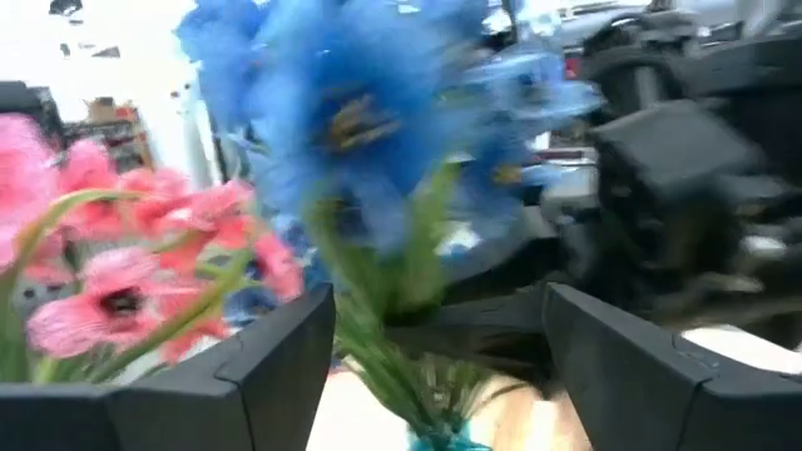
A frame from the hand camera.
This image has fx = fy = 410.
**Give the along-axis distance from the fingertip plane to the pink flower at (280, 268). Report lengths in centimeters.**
6.4 cm.

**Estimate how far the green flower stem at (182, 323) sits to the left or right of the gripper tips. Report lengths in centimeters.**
8.4 cm to the left.

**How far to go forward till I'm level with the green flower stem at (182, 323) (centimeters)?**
1.8 cm.

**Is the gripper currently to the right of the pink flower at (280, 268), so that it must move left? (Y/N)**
Y.

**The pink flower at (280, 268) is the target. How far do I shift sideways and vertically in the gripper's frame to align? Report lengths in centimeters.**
6.5 cm to the left; 2.1 cm down.

